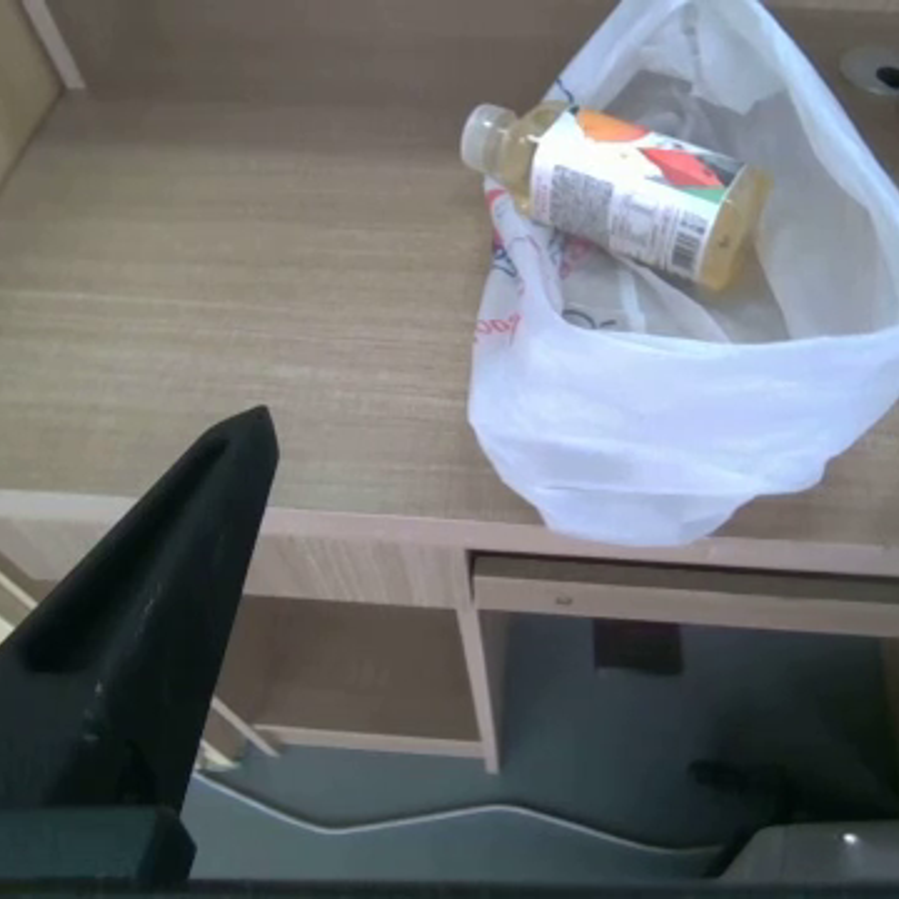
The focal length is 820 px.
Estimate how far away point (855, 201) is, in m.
0.364
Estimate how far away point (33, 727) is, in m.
0.074
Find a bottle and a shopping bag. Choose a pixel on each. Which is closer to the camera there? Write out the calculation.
Bottle: at (618, 186), depth: about 42.4 cm
Shopping bag: at (717, 375), depth: about 28.9 cm
Comparison: 28.9 < 42.4
Answer: shopping bag
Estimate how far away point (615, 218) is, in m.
0.433
